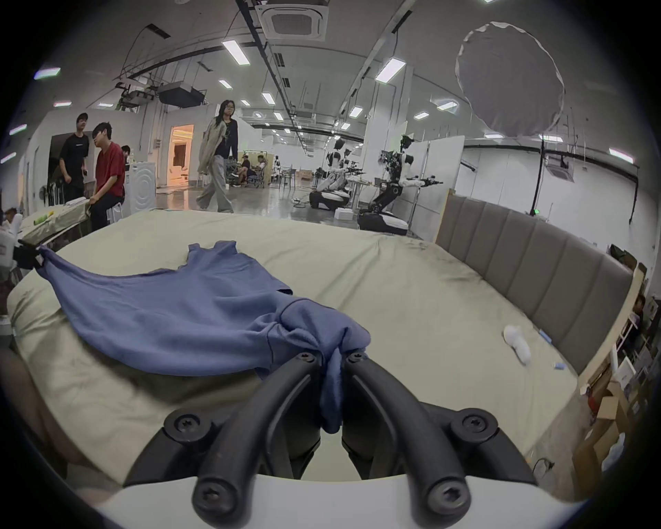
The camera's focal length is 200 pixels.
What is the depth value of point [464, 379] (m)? approx. 0.259 meters
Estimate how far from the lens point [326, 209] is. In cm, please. approx. 408.0 centimeters
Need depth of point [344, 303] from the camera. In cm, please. approx. 42.5 centimeters
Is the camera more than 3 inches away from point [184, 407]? yes
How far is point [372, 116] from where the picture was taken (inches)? approx. 194.4 inches
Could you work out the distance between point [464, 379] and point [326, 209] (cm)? approx. 408.1 centimeters
